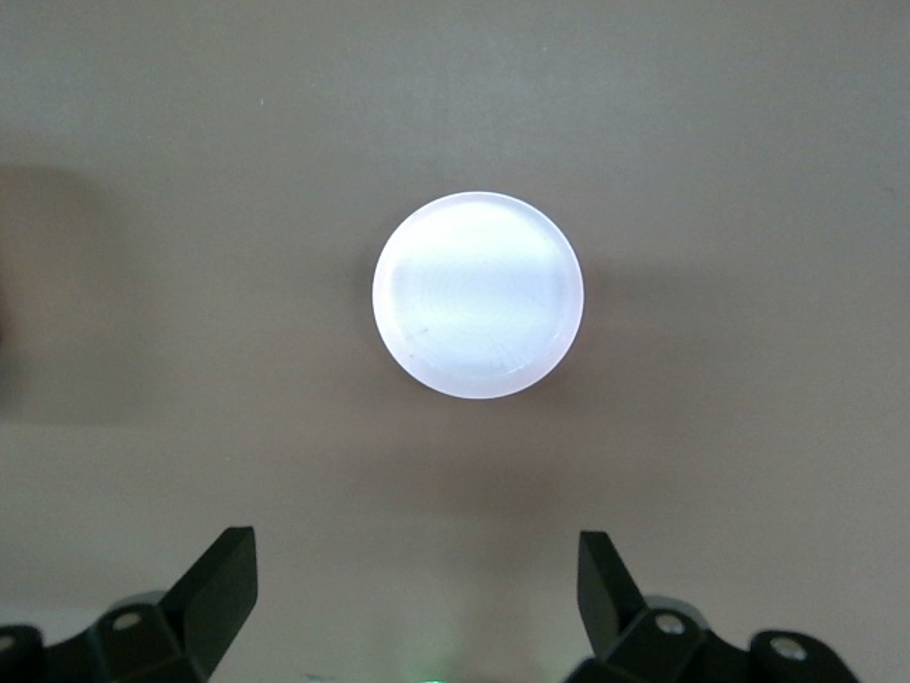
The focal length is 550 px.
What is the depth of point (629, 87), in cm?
43.9
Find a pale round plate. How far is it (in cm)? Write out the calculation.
Pixel: (478, 290)
Edge pixels: (373, 295), (582, 295)
Apparent size = 582 - 373 = 209 px
Real size ~ 18.3 cm
Distance from the camera = focal length * real size / apparent size = 550 * 18.3 / 209 = 48.2 cm
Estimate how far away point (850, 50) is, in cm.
41.9
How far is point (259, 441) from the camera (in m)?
0.559
